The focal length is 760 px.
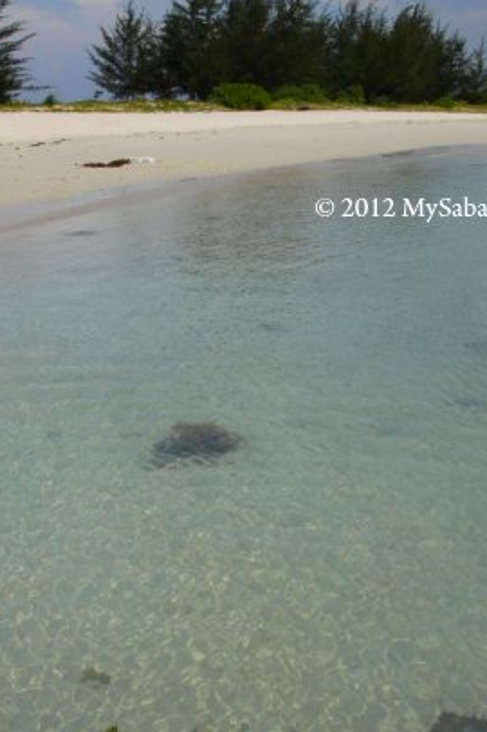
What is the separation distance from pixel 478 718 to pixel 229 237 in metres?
9.90

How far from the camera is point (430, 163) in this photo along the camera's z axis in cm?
2382

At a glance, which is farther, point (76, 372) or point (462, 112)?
point (462, 112)

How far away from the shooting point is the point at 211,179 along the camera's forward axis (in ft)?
62.1

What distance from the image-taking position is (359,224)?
13.5m

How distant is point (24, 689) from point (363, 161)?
23.1 meters

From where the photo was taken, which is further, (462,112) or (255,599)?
(462,112)

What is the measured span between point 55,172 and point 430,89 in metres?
40.3

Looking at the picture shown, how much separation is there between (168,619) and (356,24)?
53892 mm

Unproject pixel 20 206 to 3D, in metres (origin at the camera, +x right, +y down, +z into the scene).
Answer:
(-4.23, -2.99, 14.54)

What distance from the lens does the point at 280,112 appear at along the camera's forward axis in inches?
1308

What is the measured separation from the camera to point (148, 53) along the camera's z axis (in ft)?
138

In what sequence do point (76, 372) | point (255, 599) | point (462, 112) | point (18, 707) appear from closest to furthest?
point (18, 707), point (255, 599), point (76, 372), point (462, 112)

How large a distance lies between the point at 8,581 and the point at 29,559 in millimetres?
200

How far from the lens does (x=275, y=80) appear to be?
42842 millimetres

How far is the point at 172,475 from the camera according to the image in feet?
15.1

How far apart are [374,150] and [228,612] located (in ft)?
86.4

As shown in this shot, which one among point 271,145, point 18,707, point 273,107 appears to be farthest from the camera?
point 273,107

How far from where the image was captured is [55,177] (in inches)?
691

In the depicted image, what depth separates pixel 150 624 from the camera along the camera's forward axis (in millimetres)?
3291

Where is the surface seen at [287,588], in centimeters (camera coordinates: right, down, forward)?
(21, 107, 356)

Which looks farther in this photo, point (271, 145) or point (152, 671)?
point (271, 145)

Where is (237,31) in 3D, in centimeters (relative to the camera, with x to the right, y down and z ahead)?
(-43, -1726, 4171)
